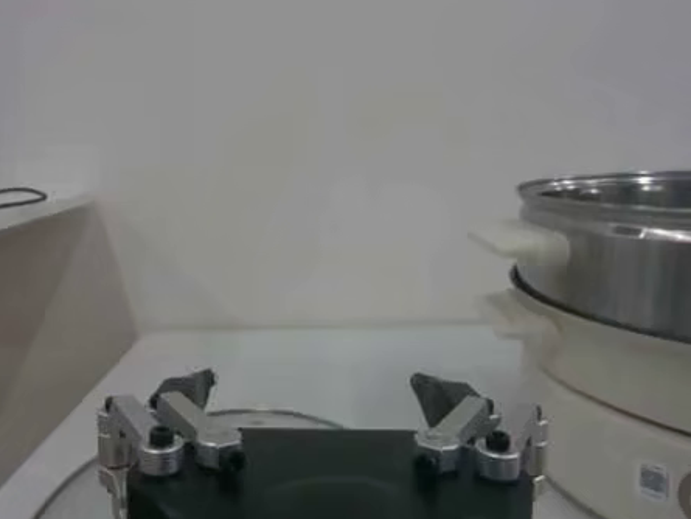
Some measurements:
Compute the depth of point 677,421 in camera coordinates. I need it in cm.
31.9 centimeters
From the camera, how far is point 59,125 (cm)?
67.5 centimeters
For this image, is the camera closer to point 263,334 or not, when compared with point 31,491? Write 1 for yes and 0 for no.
0
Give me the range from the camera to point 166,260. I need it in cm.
70.9 centimeters
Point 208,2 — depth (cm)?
64.7 centimeters
